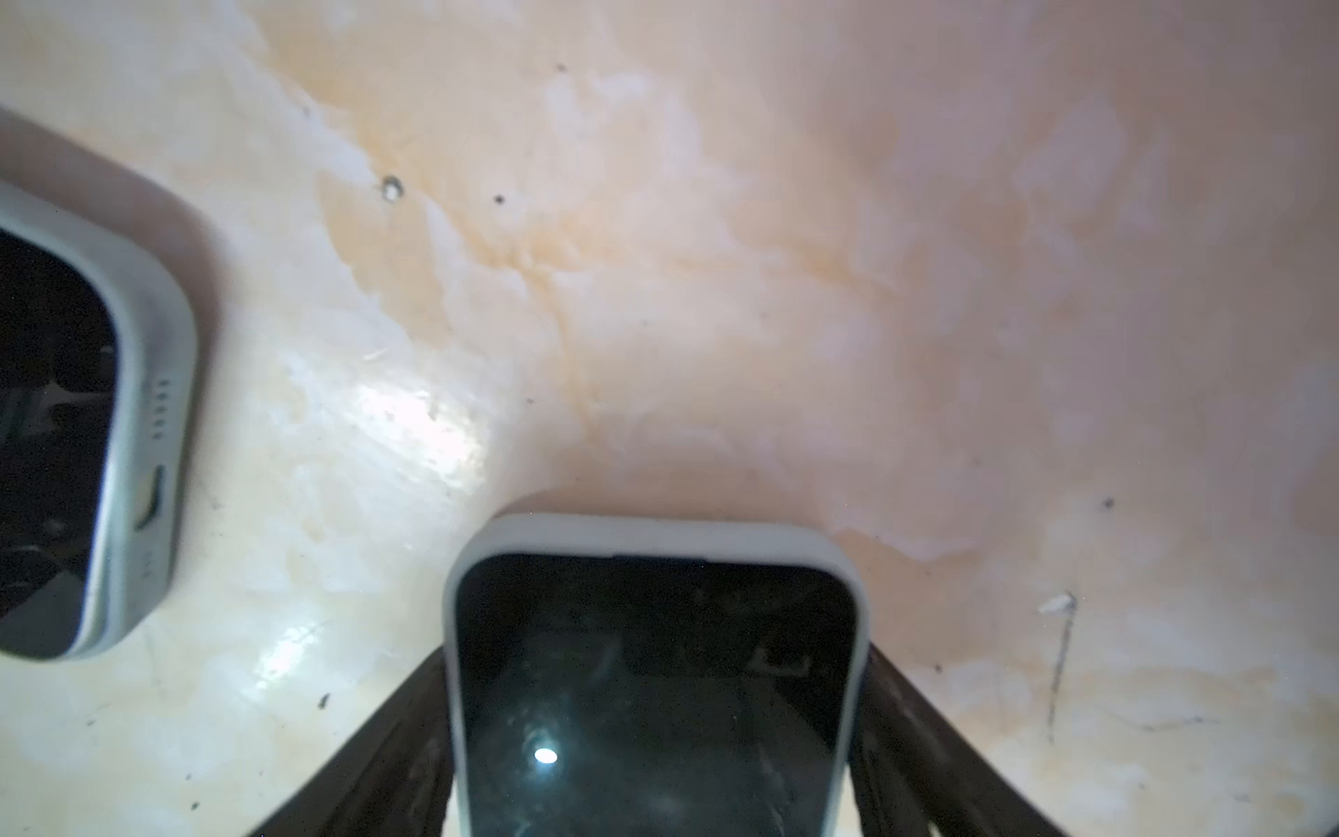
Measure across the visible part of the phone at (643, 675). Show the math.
True size: about 7.0 cm
Opposite edges: (448, 675), (860, 675)
Size in the image = 860 - 448 = 412 px
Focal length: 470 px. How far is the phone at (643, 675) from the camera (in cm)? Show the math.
Distance = focal length * true size / size in the image = 470 * 7.0 / 412 = 8.0 cm
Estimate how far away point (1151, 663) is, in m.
0.098
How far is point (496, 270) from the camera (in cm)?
7.8
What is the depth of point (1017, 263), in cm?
7.9
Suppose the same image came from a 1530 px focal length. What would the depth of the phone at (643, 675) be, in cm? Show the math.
Distance = focal length * true size / size in the image = 1530 * 7.0 / 412 = 26.0 cm
